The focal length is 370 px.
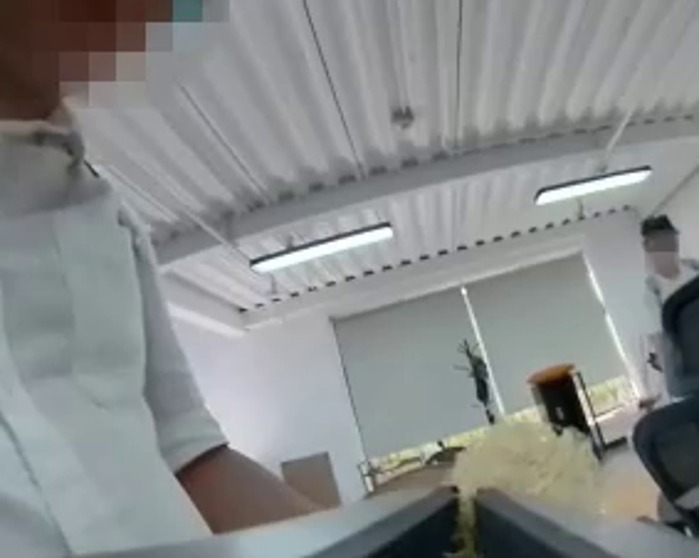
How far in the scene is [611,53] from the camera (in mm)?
1846

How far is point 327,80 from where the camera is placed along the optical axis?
203.1 cm

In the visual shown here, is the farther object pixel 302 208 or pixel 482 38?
pixel 302 208

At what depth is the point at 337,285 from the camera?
462.0 cm

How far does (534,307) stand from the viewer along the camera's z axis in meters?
3.93

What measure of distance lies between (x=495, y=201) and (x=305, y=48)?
7.823 ft

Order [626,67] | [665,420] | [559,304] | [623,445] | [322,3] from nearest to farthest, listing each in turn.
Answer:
[665,420] < [322,3] < [626,67] < [623,445] < [559,304]

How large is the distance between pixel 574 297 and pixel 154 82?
433.2 cm

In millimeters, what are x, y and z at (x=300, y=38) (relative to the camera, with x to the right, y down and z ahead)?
(-301, -1184, 1762)

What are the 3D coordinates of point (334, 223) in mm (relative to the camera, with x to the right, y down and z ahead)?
(-141, -498, 3437)

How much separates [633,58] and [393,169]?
1941 millimetres

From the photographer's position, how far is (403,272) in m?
4.43

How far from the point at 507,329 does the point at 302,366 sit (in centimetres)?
245.9

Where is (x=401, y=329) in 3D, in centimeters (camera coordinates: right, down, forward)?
(58.8, 59.0, 431.0)

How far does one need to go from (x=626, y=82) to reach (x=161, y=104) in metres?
3.04

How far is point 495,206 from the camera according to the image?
3.58m

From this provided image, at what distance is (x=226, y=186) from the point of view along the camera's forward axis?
8.974 ft

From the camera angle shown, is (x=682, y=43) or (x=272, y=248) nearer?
(x=682, y=43)

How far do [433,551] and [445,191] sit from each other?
131.46 inches

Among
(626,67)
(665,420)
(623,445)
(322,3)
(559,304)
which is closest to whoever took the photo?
(665,420)

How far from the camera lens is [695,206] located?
2.87m

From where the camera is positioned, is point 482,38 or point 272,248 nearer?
point 482,38

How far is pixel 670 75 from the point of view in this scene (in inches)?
77.02
